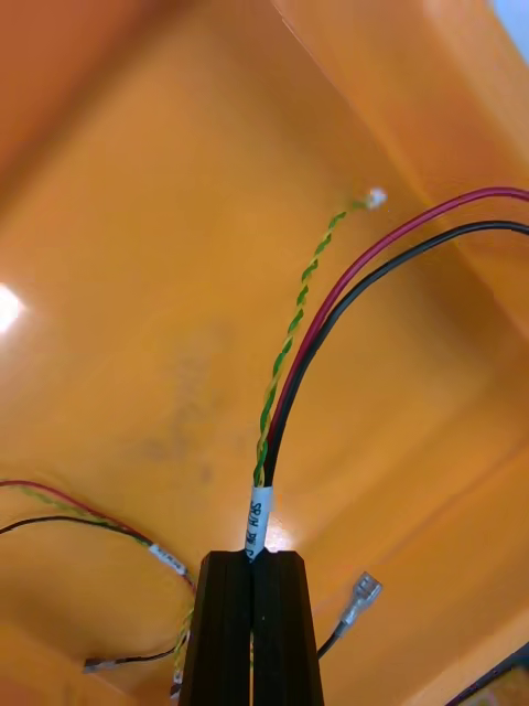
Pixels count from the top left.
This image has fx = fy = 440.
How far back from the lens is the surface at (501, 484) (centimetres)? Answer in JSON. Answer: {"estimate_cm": 22.8}
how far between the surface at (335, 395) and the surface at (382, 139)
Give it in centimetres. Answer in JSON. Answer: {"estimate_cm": 11.6}
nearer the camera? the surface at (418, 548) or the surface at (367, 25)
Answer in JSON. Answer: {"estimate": "surface at (367, 25)"}
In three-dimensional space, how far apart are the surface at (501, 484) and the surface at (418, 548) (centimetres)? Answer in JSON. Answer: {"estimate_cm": 5.7}
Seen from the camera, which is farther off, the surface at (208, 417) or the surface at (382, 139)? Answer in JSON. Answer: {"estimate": "surface at (208, 417)"}
